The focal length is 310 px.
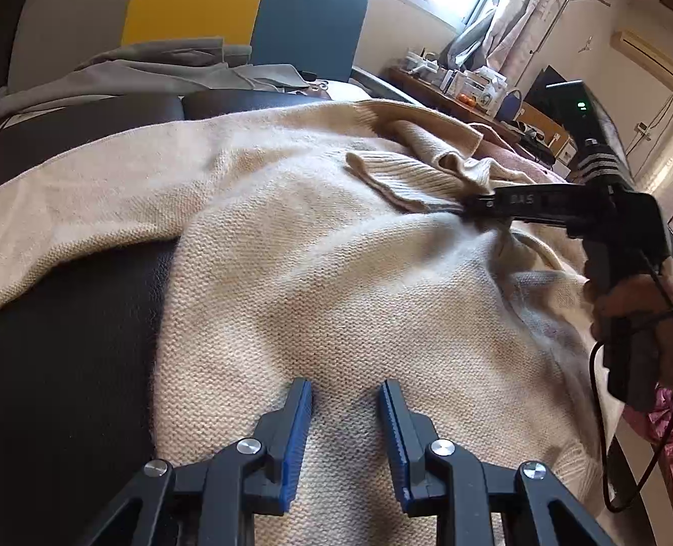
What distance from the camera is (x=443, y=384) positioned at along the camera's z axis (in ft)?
0.410

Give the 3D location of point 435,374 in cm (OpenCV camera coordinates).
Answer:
(4.4, 4.4, 12.7)

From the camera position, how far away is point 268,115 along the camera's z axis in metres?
0.260

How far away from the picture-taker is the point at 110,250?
0.418 ft

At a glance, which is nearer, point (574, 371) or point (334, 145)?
point (574, 371)

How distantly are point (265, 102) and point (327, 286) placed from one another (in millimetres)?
331

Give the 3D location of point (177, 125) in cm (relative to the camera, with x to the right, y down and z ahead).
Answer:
(-13.3, -12.7, 21.7)

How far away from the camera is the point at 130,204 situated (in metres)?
0.141

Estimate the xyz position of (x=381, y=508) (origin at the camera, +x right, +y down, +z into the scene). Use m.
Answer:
(0.015, 0.081, 0.085)

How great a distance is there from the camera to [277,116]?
0.262m

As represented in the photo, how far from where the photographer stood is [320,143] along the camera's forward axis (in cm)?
25.0

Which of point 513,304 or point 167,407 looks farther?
point 513,304

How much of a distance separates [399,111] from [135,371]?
0.337 meters

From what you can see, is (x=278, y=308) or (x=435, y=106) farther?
(x=435, y=106)

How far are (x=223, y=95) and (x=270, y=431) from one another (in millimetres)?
406

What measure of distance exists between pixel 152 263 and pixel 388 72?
5.041 feet

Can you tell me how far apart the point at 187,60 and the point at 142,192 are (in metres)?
0.692

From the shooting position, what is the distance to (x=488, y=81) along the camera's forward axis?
3.960 feet

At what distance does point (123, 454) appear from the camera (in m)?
0.077

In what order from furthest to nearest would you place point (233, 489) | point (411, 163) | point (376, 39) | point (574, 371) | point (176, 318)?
point (376, 39) → point (411, 163) → point (574, 371) → point (176, 318) → point (233, 489)

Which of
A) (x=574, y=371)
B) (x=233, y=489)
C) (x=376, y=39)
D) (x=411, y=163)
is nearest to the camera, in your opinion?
(x=233, y=489)

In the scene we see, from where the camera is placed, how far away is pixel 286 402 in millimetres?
96
